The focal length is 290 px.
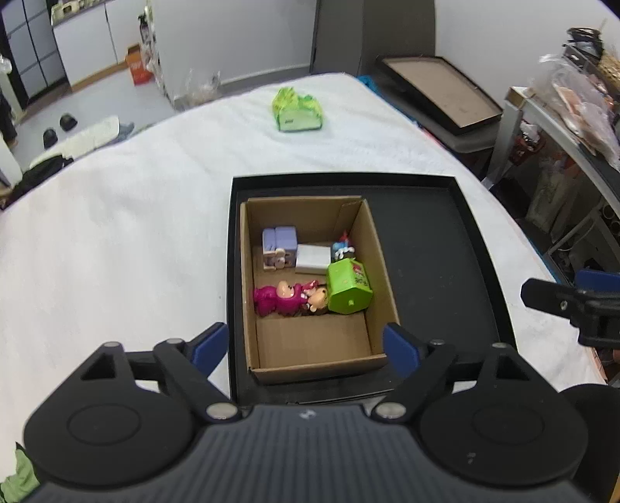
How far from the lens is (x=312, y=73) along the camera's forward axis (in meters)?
1.69

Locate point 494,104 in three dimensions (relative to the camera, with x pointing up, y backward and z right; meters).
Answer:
(0.591, -0.815, 0.727)

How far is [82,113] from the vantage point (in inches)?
56.74

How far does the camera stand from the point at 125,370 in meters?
0.07

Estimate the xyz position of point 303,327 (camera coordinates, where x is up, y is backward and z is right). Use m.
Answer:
(-0.089, -0.362, -0.003)

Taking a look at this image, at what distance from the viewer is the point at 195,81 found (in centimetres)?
125.6

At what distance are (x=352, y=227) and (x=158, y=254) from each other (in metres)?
0.30

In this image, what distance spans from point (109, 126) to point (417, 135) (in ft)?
5.47

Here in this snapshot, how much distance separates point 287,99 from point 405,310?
50.8cm

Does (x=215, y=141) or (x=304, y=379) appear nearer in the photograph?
(x=304, y=379)

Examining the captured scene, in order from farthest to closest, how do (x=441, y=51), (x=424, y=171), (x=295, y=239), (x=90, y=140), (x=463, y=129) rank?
(x=90, y=140) > (x=441, y=51) > (x=463, y=129) > (x=424, y=171) > (x=295, y=239)

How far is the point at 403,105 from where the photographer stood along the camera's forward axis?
74.8cm

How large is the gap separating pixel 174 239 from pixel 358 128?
1.537 feet

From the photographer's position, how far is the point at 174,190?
0.49 m

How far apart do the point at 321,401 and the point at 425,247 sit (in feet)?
0.97

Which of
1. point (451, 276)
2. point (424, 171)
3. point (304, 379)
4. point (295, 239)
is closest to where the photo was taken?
point (304, 379)

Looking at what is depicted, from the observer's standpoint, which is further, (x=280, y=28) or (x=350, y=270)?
(x=280, y=28)

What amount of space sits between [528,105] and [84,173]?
983 mm

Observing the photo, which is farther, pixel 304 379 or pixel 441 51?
pixel 441 51

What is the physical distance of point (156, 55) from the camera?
1213mm

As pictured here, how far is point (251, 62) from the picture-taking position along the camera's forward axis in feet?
4.72

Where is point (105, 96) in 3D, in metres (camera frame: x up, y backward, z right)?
(1.232, -1.541, -1.529)

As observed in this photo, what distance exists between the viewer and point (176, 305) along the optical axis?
1.233 feet
